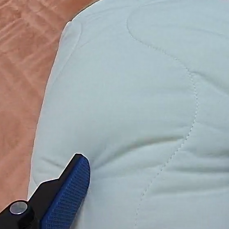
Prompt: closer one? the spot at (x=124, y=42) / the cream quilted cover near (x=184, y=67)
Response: Closer: the cream quilted cover near (x=184, y=67)

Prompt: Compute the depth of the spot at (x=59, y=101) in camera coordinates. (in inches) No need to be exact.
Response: 6in from the camera.

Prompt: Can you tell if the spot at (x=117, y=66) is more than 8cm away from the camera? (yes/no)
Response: Yes

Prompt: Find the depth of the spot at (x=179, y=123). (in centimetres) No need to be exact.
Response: It's 12cm away.

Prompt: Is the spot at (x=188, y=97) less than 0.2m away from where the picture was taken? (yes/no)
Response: Yes

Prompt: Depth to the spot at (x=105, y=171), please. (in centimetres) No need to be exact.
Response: Maybe 12cm.

